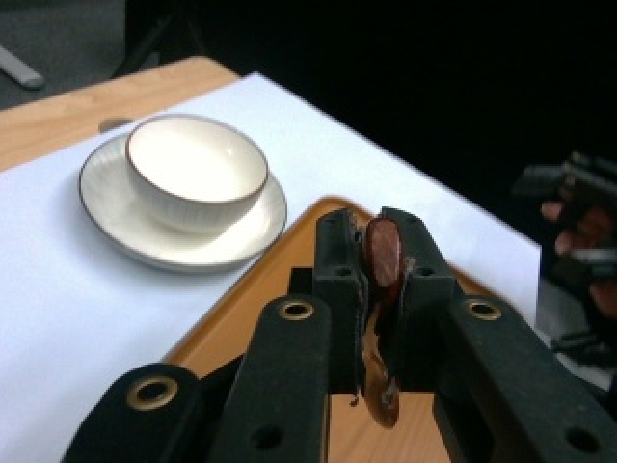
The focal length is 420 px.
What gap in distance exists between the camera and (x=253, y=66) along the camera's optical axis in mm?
1380

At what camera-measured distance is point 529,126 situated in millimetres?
1005

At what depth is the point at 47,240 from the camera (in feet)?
1.098

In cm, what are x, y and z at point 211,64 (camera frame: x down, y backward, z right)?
(-26.5, -67.0, -15.4)

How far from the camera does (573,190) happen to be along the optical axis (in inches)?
13.45

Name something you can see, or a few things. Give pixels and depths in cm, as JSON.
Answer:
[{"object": "handle", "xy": [384, 253], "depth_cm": 8.5}]

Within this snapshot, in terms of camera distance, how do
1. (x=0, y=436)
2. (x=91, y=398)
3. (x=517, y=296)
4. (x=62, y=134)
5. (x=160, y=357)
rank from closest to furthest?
(x=0, y=436)
(x=91, y=398)
(x=160, y=357)
(x=62, y=134)
(x=517, y=296)

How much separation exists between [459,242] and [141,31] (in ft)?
4.597

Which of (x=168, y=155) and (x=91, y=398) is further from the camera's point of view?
(x=168, y=155)

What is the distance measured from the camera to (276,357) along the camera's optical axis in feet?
0.201

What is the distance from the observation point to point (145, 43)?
1.412m

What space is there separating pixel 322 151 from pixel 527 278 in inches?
12.29

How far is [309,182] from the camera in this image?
0.505 meters

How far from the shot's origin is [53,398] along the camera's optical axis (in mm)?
260

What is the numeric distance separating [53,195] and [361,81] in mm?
1002

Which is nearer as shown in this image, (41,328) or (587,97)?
(41,328)

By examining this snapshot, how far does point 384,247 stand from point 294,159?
45.6 cm

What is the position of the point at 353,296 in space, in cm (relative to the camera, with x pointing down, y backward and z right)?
(1.2, -8.0, 0.9)
